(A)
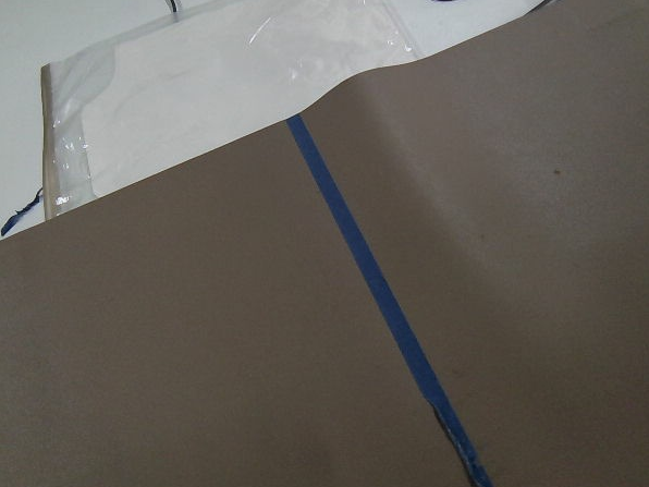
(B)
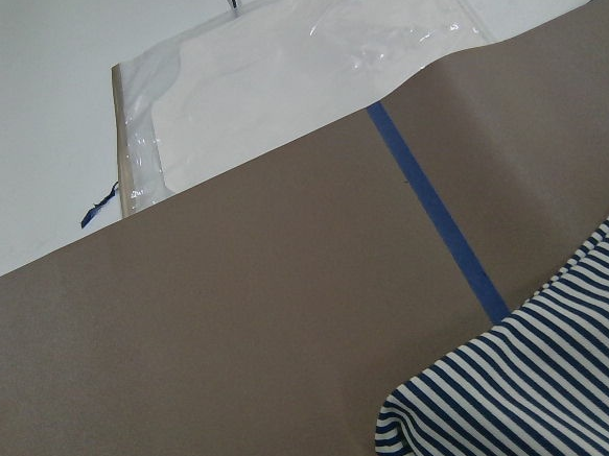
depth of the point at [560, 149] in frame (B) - 10.6 inches
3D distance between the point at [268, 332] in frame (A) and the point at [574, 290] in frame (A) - 6.3 inches
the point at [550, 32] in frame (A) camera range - 13.2 inches
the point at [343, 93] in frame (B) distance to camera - 18.1 inches
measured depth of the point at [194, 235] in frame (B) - 12.2 inches
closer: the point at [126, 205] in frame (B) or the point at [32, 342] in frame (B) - the point at [32, 342] in frame (B)
